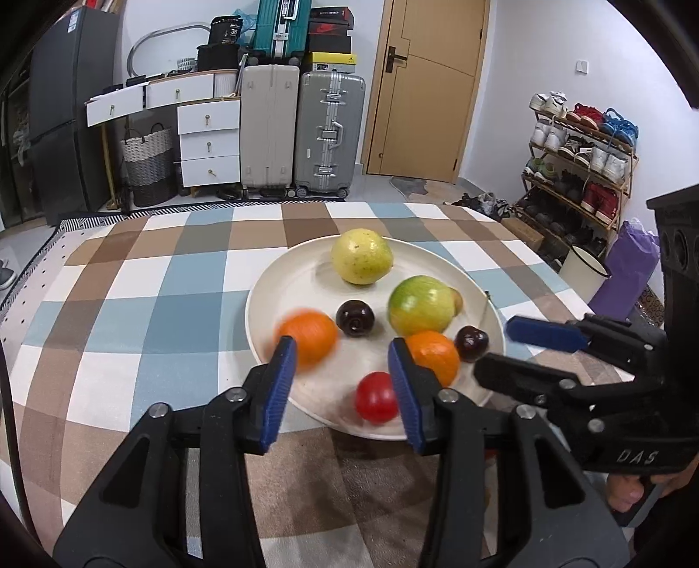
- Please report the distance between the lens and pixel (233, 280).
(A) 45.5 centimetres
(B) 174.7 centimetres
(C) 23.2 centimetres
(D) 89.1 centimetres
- (C) 23.2 centimetres
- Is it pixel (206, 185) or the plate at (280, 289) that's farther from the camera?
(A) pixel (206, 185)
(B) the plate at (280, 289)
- (A) pixel (206, 185)
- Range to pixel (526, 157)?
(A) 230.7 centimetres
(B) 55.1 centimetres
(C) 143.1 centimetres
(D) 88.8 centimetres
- (C) 143.1 centimetres
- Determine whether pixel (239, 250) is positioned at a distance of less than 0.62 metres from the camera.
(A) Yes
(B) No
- (A) Yes
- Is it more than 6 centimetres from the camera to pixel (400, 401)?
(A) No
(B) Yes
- (B) Yes
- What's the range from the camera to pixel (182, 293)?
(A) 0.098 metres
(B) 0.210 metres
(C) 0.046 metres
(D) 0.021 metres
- (B) 0.210 metres
